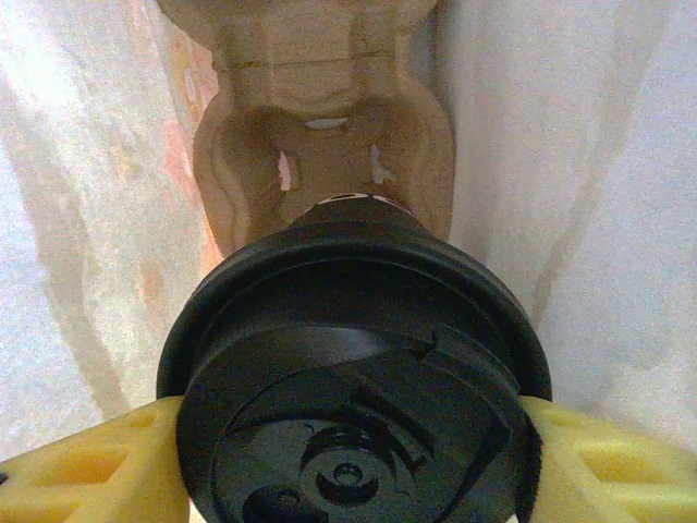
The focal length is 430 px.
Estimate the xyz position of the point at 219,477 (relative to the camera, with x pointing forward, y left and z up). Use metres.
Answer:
(0.080, 0.023, -0.040)

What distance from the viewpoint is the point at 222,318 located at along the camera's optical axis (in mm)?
84

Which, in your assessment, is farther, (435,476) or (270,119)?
(270,119)

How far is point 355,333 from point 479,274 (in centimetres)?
3.1

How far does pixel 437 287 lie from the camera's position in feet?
0.27

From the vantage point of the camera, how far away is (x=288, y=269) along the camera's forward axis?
0.275 ft

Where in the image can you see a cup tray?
(326, 131)

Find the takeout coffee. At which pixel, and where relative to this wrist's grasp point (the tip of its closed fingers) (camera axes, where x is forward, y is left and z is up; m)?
(349, 360), offset (-0.023, 0.001, 0.019)

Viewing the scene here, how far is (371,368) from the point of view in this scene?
70mm

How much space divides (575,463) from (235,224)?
5.53 inches

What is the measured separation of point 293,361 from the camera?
0.233ft

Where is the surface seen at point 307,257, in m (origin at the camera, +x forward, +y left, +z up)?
(0.082, 0.007, 0.001)

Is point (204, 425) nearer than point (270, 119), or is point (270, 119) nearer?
point (204, 425)

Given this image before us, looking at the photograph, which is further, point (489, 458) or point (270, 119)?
point (270, 119)

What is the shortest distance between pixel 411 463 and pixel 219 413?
1.38 inches

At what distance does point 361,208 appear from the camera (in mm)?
125

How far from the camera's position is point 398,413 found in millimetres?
73

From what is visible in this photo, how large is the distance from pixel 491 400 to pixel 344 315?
0.093 ft

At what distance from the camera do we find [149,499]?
0.07m
